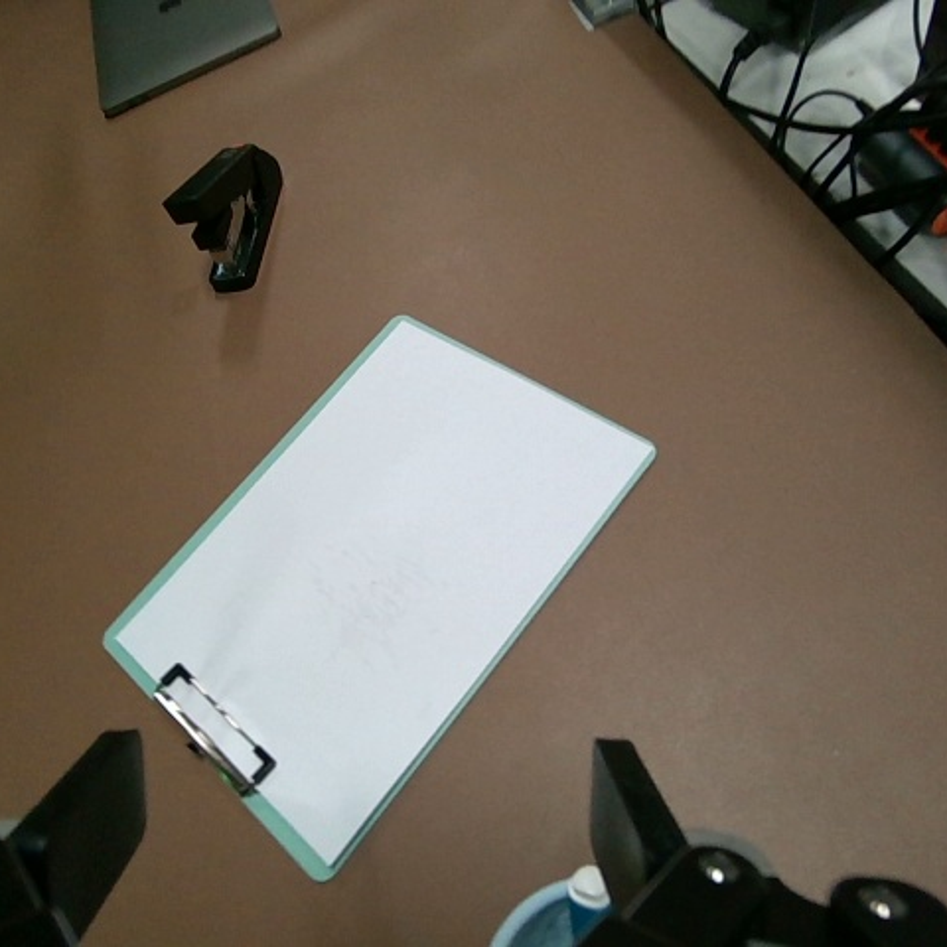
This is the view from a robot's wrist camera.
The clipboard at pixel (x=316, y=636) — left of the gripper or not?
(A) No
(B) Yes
(B) Yes
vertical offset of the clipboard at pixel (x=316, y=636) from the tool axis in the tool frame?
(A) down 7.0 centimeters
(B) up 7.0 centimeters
(A) down 7.0 centimeters
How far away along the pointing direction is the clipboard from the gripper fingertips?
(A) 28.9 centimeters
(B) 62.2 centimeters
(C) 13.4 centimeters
(A) 28.9 centimeters
